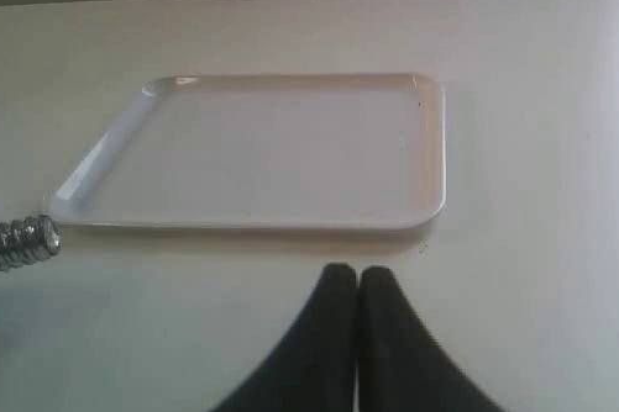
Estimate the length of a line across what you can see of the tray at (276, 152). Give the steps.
Physical span ~ 26.9 cm
Edges: (89, 152), (444, 152)
Apparent span = 444 - 89 = 355 px
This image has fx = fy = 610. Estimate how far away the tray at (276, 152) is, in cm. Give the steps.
Distance = focal length * physical span / apparent span = 610 * 26.9 / 355 = 46.2 cm
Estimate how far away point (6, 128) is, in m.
0.528
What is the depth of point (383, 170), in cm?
42.8
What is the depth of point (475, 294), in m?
0.333
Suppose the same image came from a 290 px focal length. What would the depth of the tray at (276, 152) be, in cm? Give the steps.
Distance = focal length * physical span / apparent span = 290 * 26.9 / 355 = 22.0 cm
